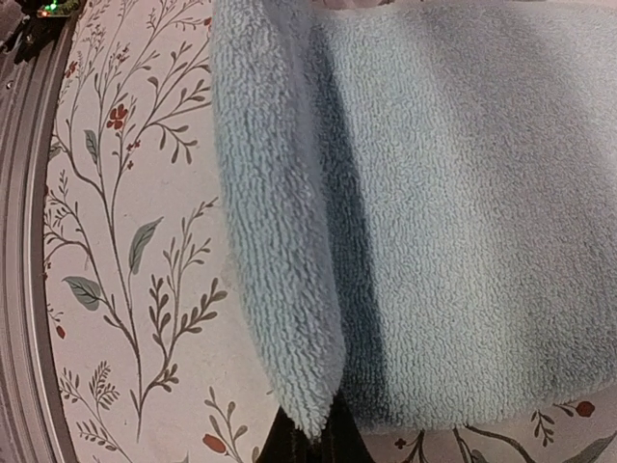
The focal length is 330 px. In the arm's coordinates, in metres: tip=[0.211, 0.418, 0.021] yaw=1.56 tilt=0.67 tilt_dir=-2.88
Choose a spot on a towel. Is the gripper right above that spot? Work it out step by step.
Towel: at (418, 153)
Where the gripper would land: (322, 386)
Gap right in the picture ≈ 0.037 m
Gap up in the picture ≈ 0.076 m
Picture right, in the arm's axes = (cos(yaw), sin(yaw)) = (cos(1.56), sin(1.56)) = (0.011, 1.000)
Picture up, in the arm's axes = (-sin(yaw), cos(yaw)) = (-1.000, 0.011)
Move = gap right × picture right + gap up × picture up = 0.037 × (0.011, 1.000) + 0.076 × (-1.000, 0.011) = (-0.076, 0.038) m
Target = tip + move = (0.211, 0.418) + (-0.076, 0.038) = (0.135, 0.456) m
Distance to move = √((-0.076)² + 0.038²) = 0.085 m
Lined up (within 0.02 m)? 0.085 ≥ 0.02, so no
